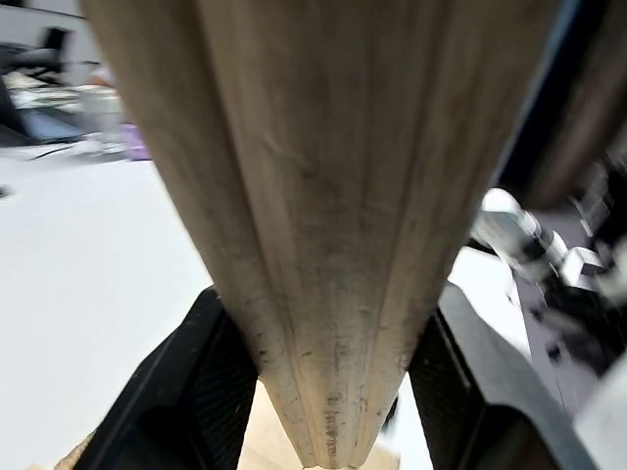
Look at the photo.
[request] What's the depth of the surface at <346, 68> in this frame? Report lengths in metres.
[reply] 0.03
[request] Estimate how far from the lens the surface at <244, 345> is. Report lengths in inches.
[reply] 3
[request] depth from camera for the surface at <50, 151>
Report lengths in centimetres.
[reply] 70
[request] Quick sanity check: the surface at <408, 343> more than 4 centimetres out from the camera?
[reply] yes
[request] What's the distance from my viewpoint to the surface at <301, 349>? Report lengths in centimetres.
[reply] 7
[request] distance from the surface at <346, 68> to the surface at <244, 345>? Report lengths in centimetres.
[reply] 6
